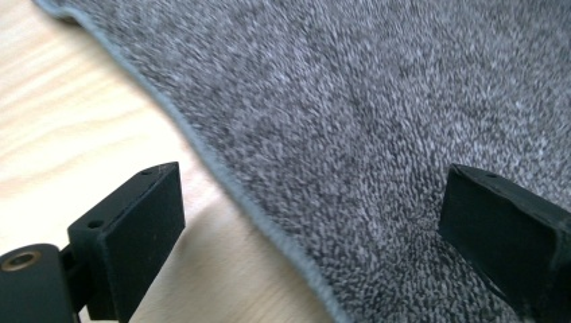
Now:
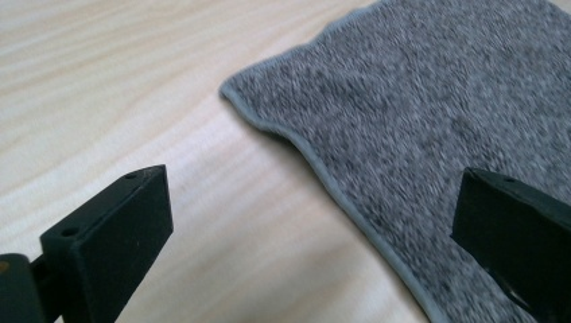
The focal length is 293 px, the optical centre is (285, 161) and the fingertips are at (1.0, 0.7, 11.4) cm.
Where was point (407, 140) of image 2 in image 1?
[218, 14]
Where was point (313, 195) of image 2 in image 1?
[111, 72]
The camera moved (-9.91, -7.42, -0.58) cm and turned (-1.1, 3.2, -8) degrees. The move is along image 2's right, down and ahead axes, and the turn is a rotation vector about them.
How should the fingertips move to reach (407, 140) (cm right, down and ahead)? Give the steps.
In image 1: (218, 14)
Lens distortion: small
Corrected for the turn = (218, 14) rotated by (1.1, -3.2, 8) degrees = (222, -4)
Parallax in x = 222 - 407 = -185 px
Pixels from centre = 222 - 285 = -63 px
Depth = (focal length * move right - pixels from centre * move ahead) / parallax = (293 * (-9.91) - (-63) * (-0.58)) / (-185) = (-2903.63 - 36.54) / (-185) = -2940.17 / (-185) = 15.9 cm
Right of the camera = (x - centre x) * depth / focal length = (407 - 285) * 15.9 / 293 = 6.6 cm
Down from the camera = (y - centre y) * depth / focal length = (140 - 161) * 15.9 / 293 = -1.1 cm
Offset = (right, down, depth) - fingertips = (6.6, -1.1, 15.9) - (1.0, 0.7, 11.4) = (5.6, -1.8, 4.5) cm
If I closed now, would that point be between the fingertips? no
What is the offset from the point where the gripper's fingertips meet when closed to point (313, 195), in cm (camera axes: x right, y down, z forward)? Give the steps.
In image 1: (111, 72)
Lens distortion: small
Corrected for the turn = (111, 72) rotated by (1.1, -3.2, 8) degrees = (102, 37)
Parallax in x = 102 - 313 = -211 px
Pixels from centre = 102 - 285 = -183 px
Depth = (focal length * move right - pixels from centre * move ahead) / parallax = (293 * (-9.91) - (-183) * (-0.58)) / (-211) = (-2903.63 - 106.14) / (-211) = -3009.77 / (-211) = 14.3 cm
Right of the camera = (x - centre x) * depth / focal length = (313 - 285) * 14.3 / 293 = 1.4 cm
Down from the camera = (y - centre y) * depth / focal length = (195 - 161) * 14.3 / 293 = 1.7 cm
Offset = (right, down, depth) - fingertips = (1.4, 1.7, 14.3) - (1.0, 0.7, 11.4) = (0.4, 1.0, 2.9) cm
If I closed now, would that point be between the fingertips? no
